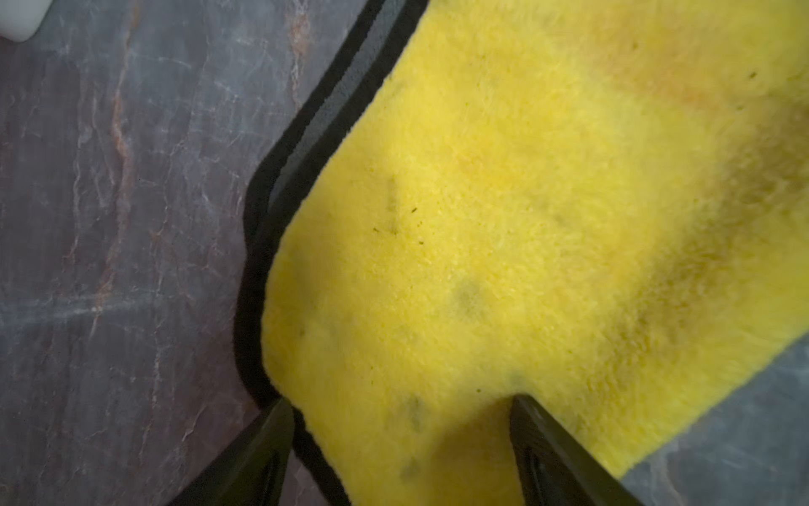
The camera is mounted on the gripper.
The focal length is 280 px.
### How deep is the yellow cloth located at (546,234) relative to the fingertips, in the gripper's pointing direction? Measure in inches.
Something like 0.7 inches.

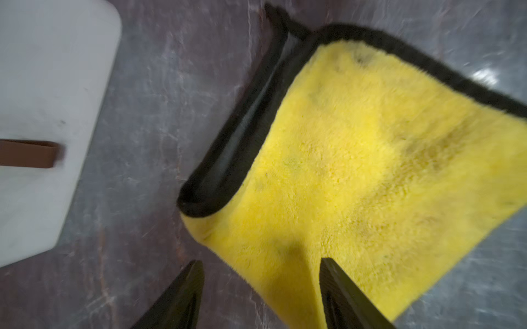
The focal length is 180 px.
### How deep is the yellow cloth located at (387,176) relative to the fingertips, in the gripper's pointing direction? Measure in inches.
Something like 1.2 inches.

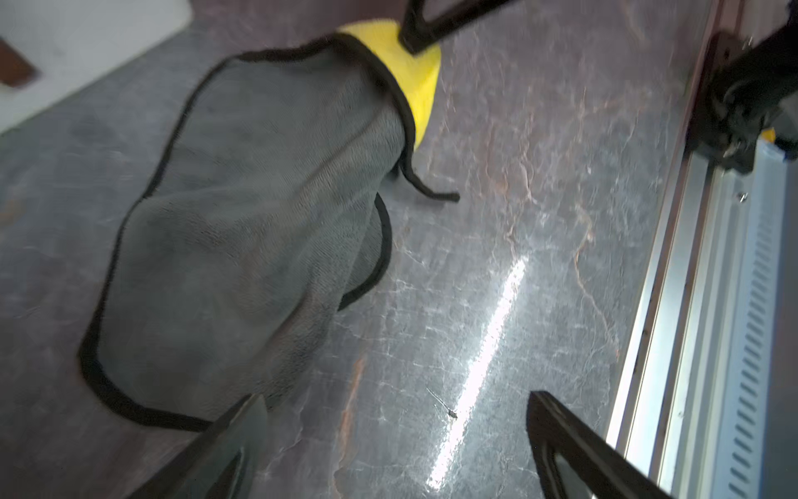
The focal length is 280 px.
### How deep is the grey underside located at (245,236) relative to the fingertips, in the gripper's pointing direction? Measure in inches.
Something like 4.9 inches.

